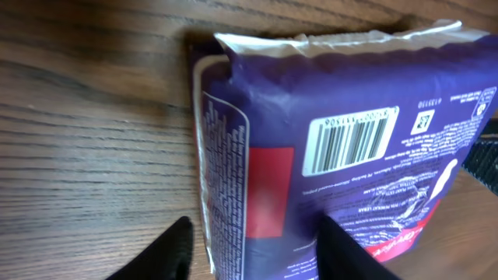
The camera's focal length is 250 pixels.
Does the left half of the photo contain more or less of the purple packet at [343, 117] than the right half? Less.
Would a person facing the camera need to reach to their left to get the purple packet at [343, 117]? Yes.
